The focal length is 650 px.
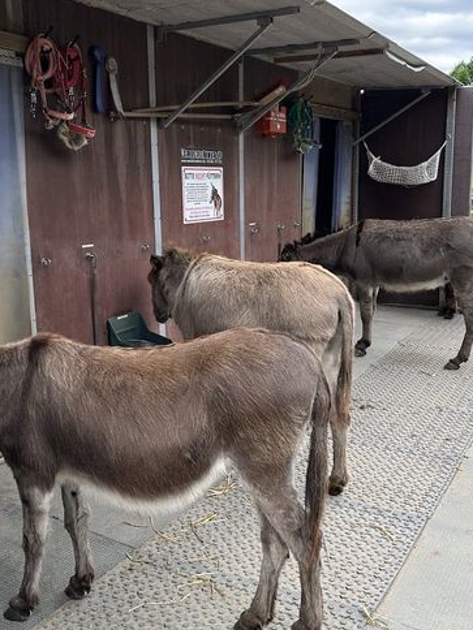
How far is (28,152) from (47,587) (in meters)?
2.41

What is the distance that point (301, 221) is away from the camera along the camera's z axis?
772cm

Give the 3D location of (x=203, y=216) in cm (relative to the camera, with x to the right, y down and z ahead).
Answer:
(-29, -87, 571)

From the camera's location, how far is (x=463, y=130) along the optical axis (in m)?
7.92

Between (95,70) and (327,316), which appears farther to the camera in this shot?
(95,70)

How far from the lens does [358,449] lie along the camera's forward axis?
13.8ft

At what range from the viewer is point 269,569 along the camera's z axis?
2505mm

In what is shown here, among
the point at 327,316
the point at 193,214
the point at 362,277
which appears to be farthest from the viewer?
the point at 362,277

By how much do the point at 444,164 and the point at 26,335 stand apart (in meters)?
5.96

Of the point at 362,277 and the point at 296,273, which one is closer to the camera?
the point at 296,273

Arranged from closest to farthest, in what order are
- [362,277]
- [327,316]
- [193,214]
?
[327,316] → [193,214] → [362,277]

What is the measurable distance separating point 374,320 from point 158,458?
5.90 meters

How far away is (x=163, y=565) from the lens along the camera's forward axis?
295 centimetres

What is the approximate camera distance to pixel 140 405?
2276 millimetres

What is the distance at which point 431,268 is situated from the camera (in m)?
6.41

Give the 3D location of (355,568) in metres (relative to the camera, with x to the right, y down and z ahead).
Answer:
(0.52, 1.12, 2.92)

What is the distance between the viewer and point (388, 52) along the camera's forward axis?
5.36 meters

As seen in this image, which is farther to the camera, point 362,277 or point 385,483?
point 362,277

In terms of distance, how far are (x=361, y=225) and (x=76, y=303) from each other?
137 inches

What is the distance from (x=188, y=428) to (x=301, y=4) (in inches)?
112

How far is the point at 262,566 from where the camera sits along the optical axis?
8.26 ft

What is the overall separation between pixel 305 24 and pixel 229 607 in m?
3.81

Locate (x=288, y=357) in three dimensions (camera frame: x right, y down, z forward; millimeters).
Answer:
(189, 154, 2381)
